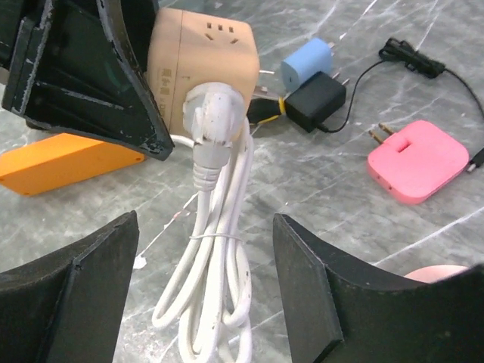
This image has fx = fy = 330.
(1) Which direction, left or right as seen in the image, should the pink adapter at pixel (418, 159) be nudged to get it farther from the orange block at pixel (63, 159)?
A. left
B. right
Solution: B
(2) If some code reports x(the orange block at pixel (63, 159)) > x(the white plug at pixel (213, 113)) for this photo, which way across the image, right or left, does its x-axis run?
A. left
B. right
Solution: A
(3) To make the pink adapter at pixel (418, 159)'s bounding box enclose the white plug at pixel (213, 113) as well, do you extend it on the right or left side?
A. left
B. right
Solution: A
